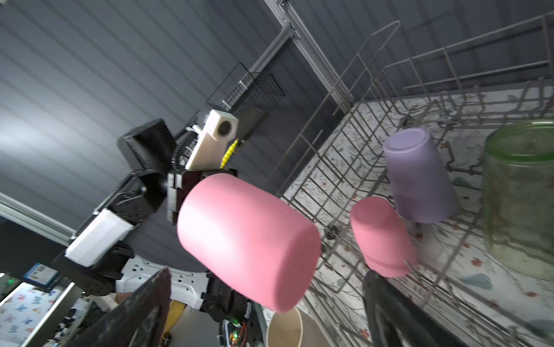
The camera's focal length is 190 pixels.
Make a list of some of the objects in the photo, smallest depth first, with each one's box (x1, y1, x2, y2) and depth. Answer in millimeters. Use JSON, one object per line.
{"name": "purple plastic cup", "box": [383, 128, 458, 223], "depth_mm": 283}
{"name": "metal dish rack", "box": [278, 12, 554, 347], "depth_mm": 559}
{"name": "black wire basket", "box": [208, 63, 285, 140], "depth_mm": 711}

